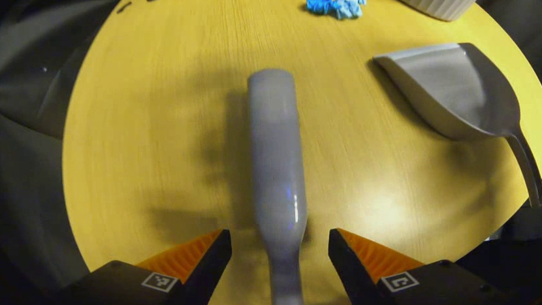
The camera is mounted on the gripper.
Between the spot at [418, 7] and the broom @ [275, 161], the greater distance from the camera belongs to the spot at [418, 7].
Measured from the camera, the closer of the spot at [202, 41] and the spot at [271, 218] is the spot at [271, 218].
Looking through the camera, the spot at [381, 66] is about 19.6 centimeters away.
The estimated depth of the spot at [442, 69] from the camera is 19.0 centimeters.
From where the picture was taken, the spot at [287, 82] is about 14.4 centimeters away.
